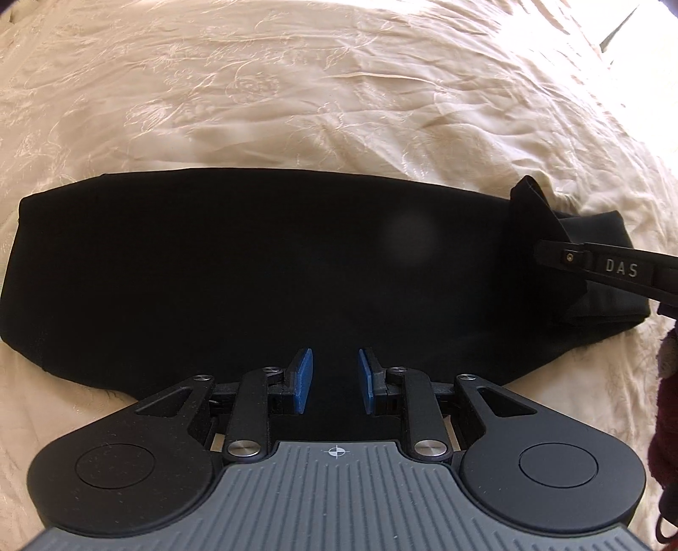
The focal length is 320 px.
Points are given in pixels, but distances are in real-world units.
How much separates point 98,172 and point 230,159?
0.446ft

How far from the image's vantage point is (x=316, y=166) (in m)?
0.235

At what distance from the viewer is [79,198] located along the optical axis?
0.193 metres

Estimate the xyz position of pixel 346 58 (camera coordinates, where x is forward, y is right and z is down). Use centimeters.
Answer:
(28.8, 1.2, -24.9)

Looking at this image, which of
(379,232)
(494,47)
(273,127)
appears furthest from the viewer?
(494,47)

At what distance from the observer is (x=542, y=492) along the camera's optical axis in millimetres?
40

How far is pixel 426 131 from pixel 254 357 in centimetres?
24.2

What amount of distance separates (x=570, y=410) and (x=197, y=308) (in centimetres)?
29.4

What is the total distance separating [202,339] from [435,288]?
0.157 metres

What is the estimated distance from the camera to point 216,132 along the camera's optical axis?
0.782ft

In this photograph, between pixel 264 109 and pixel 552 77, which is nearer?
pixel 264 109

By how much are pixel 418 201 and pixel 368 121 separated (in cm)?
9.2

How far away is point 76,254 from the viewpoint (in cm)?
18.5

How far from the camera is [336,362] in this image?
0.605 ft

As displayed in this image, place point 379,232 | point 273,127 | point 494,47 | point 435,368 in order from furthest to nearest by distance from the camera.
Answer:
point 494,47 → point 273,127 → point 379,232 → point 435,368

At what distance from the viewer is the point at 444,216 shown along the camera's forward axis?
0.229 meters

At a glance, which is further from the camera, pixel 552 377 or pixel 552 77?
pixel 552 77

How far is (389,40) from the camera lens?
31.5 centimetres

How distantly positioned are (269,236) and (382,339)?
0.330 ft

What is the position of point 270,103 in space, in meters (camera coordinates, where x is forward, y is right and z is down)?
(0.253, -0.060, -0.164)

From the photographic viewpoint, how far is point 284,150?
235mm

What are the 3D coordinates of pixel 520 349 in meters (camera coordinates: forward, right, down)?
(0.199, 0.136, 0.050)

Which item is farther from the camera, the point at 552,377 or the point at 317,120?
the point at 317,120
